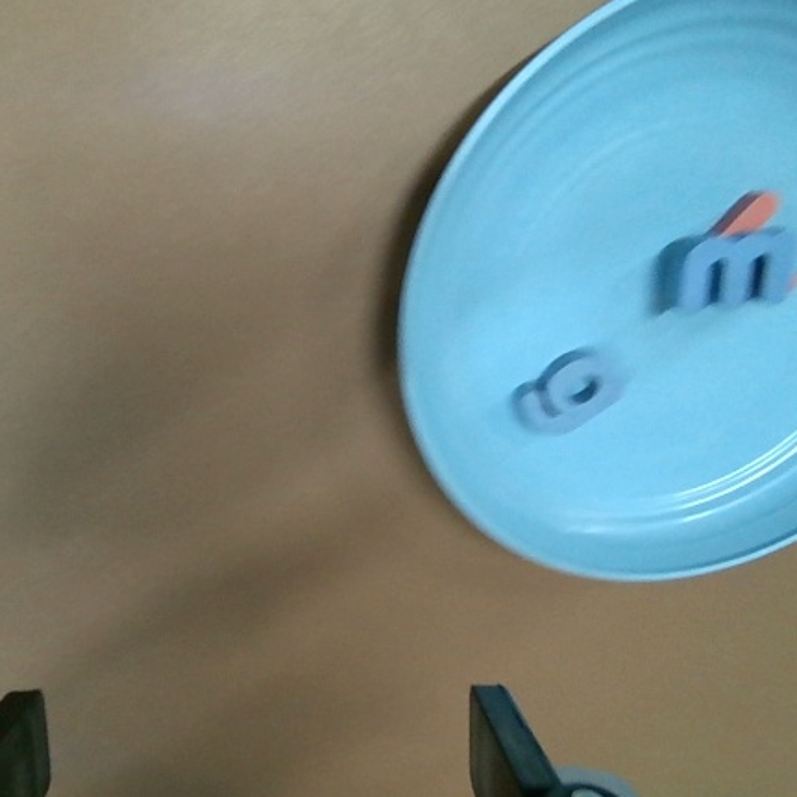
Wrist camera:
Question: Robot, is the blue plate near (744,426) under 11cm from your finger tips? (yes/no)
Answer: no

